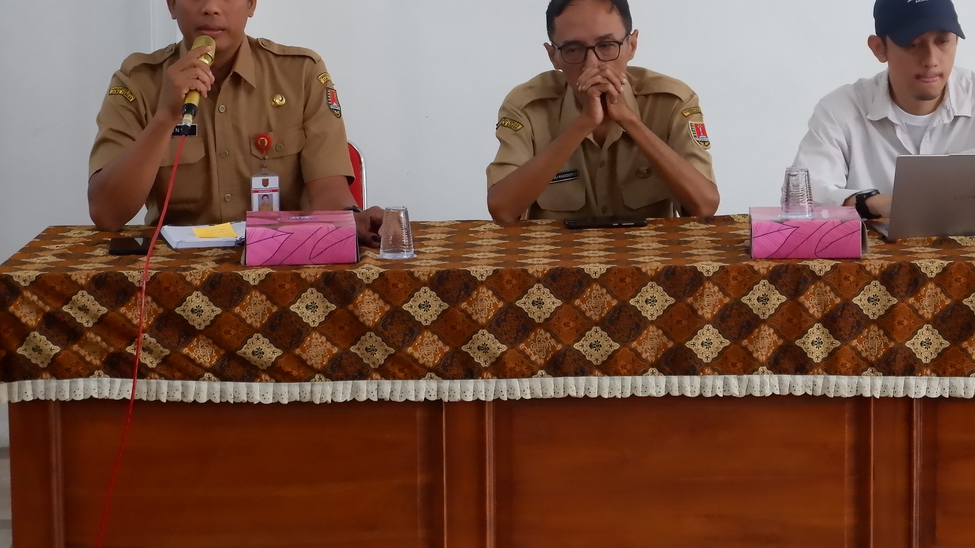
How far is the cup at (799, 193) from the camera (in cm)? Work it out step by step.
Endpoints: (798, 166), (796, 219)
True span ≈ 10.1 cm
Span in pixels = √((798 - 796)² + (219 - 166)²) = 53 px
Focal length ≈ 2520 px
Depth = focal length · true span / span in pixels = 2520 · 10.1 / 53 = 480.2 cm
